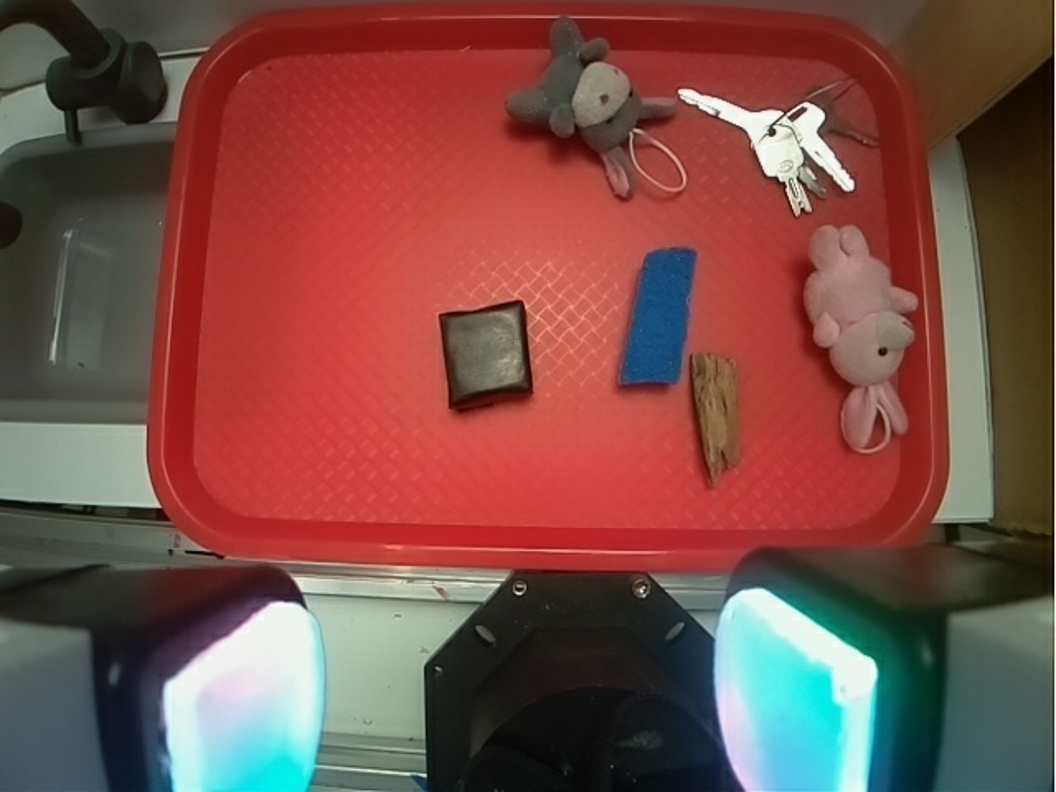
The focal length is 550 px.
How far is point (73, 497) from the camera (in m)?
0.288
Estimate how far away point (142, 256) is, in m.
0.303
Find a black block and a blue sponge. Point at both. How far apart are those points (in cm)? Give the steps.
Black block: pixel (485, 342), depth ≈ 26.2 cm
Blue sponge: pixel (654, 353), depth ≈ 26.5 cm
Difference across the image ≈ 8.2 cm
Depth difference = 26.5 - 26.2 = 0.3 cm
Distance = sqrt(difference across the image^2 + depth difference^2) = sqrt(8.2^2 + 0.3^2) = 8.2 cm
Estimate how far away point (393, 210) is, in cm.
28.4
